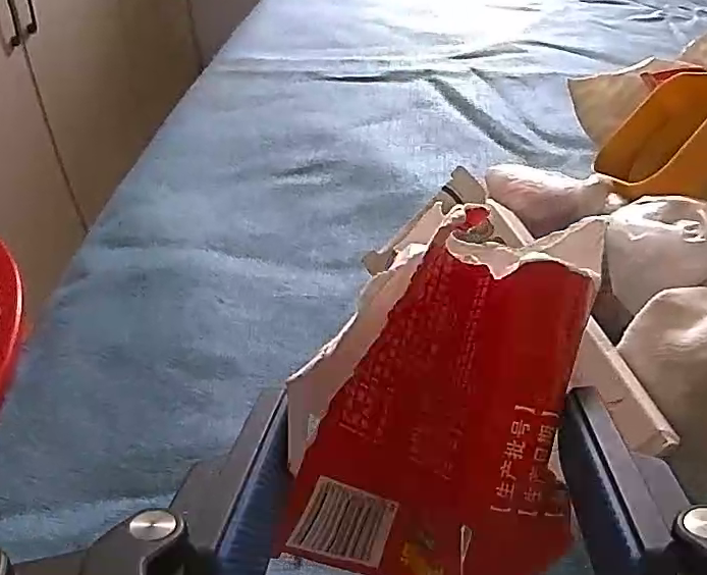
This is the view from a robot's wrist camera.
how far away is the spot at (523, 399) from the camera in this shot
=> 11.5 centimetres
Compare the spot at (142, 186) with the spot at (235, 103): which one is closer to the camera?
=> the spot at (142, 186)
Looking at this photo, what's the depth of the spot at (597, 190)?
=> 21.7 centimetres
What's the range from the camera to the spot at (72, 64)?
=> 114.7 centimetres
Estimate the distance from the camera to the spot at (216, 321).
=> 22.9 centimetres
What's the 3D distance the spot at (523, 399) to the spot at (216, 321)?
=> 14.2 centimetres
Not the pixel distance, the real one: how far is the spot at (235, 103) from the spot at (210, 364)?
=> 19.2 centimetres
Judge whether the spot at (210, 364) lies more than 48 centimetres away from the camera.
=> no
